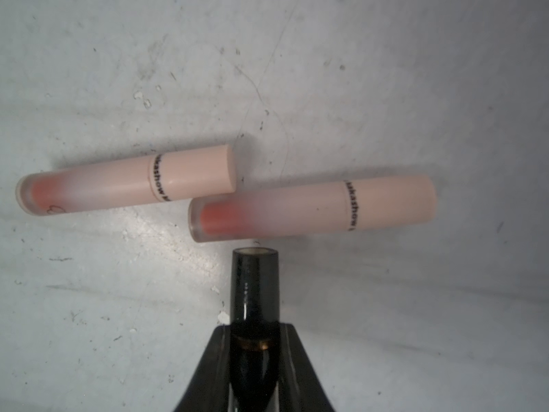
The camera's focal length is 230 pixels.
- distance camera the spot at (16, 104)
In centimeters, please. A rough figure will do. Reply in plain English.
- Roughly 9 cm from the viewpoint.
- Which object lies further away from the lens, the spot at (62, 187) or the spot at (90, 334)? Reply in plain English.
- The spot at (90, 334) sits farther back.
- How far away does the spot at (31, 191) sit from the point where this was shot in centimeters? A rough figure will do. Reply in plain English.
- Close to 9 cm.
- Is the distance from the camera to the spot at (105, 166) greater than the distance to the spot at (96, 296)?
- nope
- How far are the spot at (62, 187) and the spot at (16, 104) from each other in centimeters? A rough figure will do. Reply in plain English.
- 5 cm
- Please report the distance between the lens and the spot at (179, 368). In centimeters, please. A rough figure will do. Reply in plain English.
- Depth: 12 cm.
